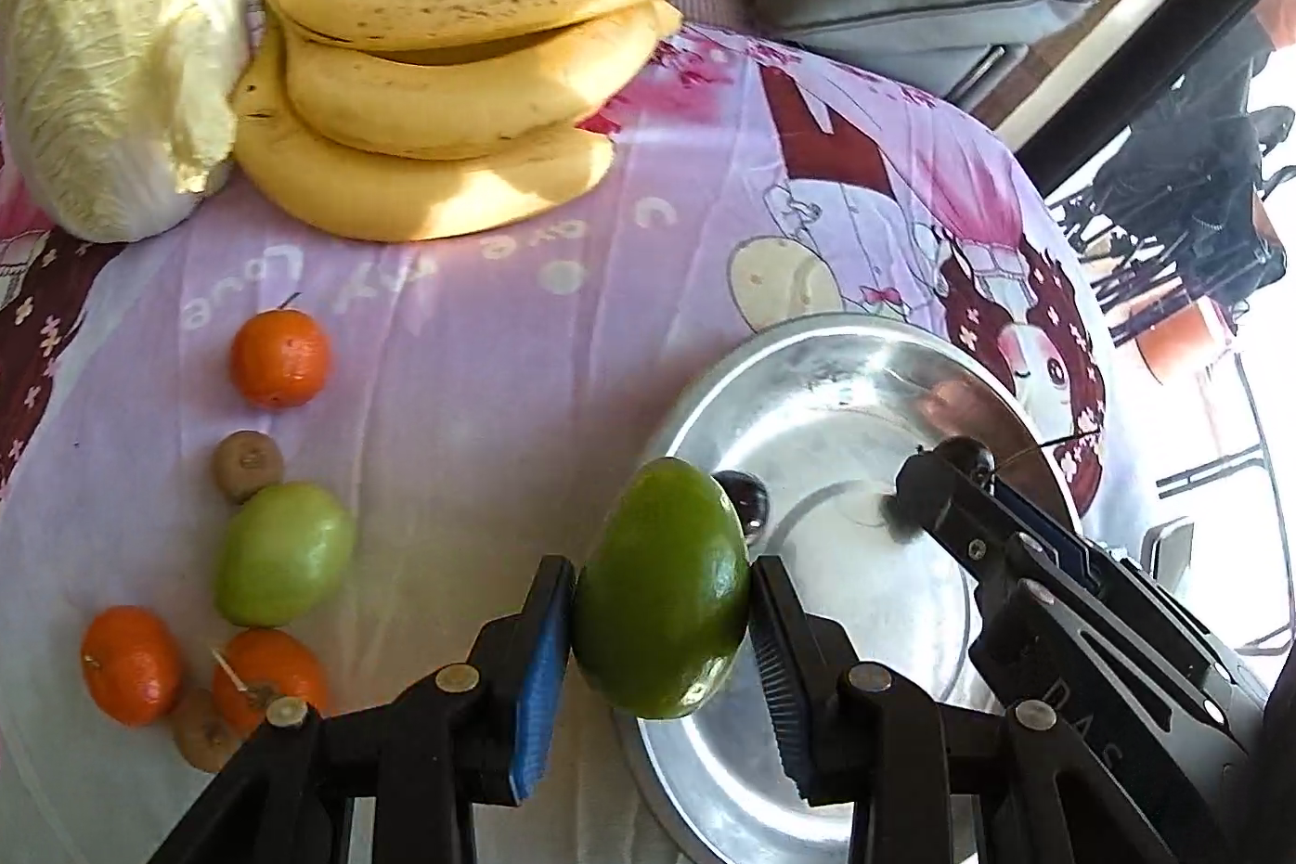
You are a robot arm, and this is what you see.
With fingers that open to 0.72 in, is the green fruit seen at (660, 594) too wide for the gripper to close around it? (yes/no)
yes
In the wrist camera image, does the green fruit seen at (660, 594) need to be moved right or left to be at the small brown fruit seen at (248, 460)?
left
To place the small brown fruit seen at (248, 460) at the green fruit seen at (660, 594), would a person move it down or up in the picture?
down
